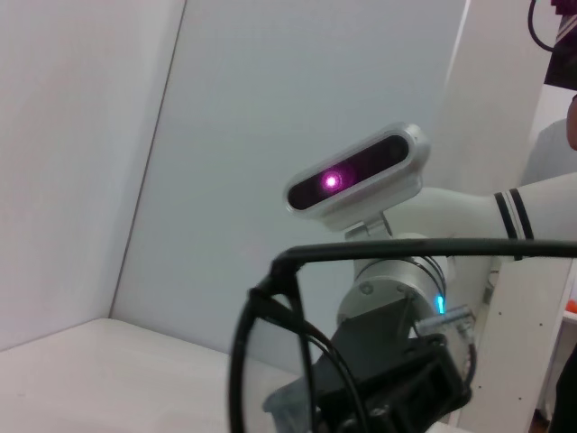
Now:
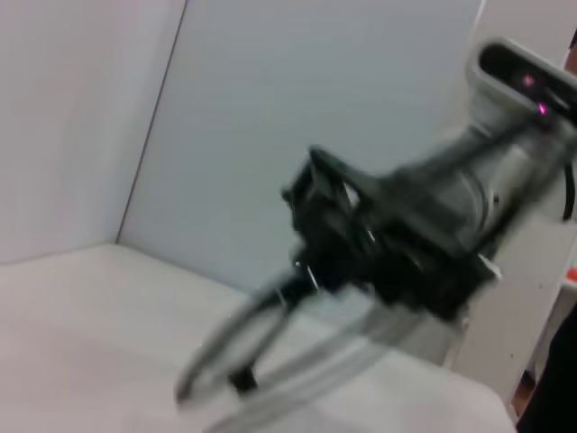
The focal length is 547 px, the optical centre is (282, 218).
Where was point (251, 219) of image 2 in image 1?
[243, 282]
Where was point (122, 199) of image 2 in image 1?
[112, 272]
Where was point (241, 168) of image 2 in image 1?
[230, 231]
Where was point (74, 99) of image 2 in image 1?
[60, 180]
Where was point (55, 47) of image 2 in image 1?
[39, 132]
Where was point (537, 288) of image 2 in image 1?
[538, 325]
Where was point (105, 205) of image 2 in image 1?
[95, 279]
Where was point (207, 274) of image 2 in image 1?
[203, 341]
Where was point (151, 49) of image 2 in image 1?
[135, 124]
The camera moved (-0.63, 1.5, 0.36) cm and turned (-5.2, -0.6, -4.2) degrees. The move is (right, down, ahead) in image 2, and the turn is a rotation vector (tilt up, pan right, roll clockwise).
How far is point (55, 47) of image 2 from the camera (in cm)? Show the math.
Match in image 1: (39, 132)
Lens distortion: small
Without the rotation = (39, 132) rotated by (5.2, 0.6, 4.2) degrees = (50, 63)
Disparity in y = 63 - 47 = 16 px
Pixels from centre = 63 - 218 = -155 px
Depth = (focal length * move down - pixels from centre * move ahead) / disparity = (547 * 1.5 - (-155) * 0.36) / 16 = (820.5 - (-55.8)) / 16 = 876.3 / 16 = 54.8 cm
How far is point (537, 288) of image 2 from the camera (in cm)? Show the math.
Match in image 1: (538, 325)
Lens distortion: small
Without the rotation = (538, 325) rotated by (5.2, 0.6, 4.2) degrees = (534, 293)
Disparity in y = 293 - 288 = 5 px, too small to triangulate
Depth by eye ≈ 170.0 cm
